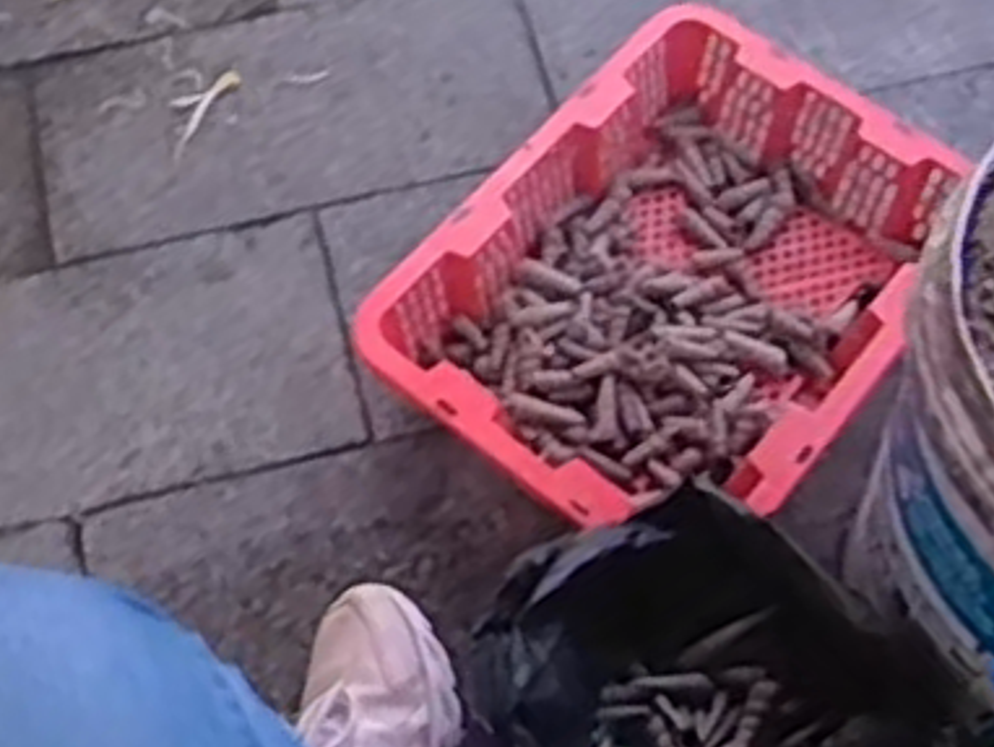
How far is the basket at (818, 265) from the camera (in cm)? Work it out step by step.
Edges: (835, 78), (517, 488)
Real span ≈ 35.0 cm
Span in pixels = √((835 − 517)² + (488 − 78)²) = 519 px
Focal length ≈ 1530 px
Depth = focal length × real span ÷ span in pixels = 1530 × 35.0 ÷ 519 = 103.2 cm
